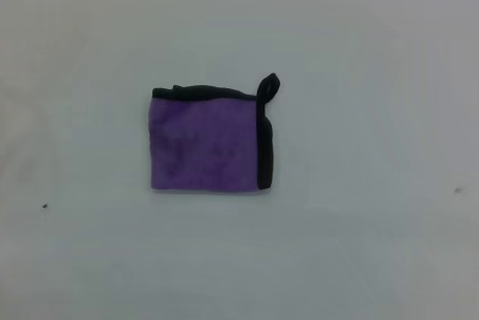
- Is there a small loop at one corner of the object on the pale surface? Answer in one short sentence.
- Yes, a dark loop sticks out from its upper right corner.
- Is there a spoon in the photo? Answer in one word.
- No
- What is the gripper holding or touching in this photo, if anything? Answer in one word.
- Nothing
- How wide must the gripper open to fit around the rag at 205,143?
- 11.8 cm
